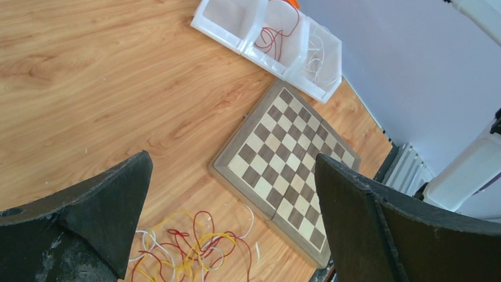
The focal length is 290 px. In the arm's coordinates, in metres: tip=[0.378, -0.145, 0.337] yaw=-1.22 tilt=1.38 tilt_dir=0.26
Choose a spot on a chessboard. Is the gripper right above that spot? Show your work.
Chessboard: at (263, 165)
Going straight down, the gripper lands at: (128, 229)
Gap right in the picture ~ 0.218 m
Gap up in the picture ~ 0.126 m
Picture right, in the arm's axes = (cos(yaw), sin(yaw)) = (cos(-1.22), sin(-1.22)) = (0.344, -0.939)
Picture up, in the arm's axes = (-sin(yaw), cos(yaw)) = (0.939, 0.344)
Move = gap right * picture right + gap up * picture up = 0.218 * (0.344, -0.939) + 0.126 * (0.939, 0.344) = (0.193, -0.161) m
New position = tip + move = (0.378, -0.145) + (0.193, -0.161) = (0.571, -0.306) m
Distance to move = sqrt(0.193**2 + (-0.161)**2) = 0.251 m
Lined up (within 0.02 m)? 0.251 >= 0.02, so no
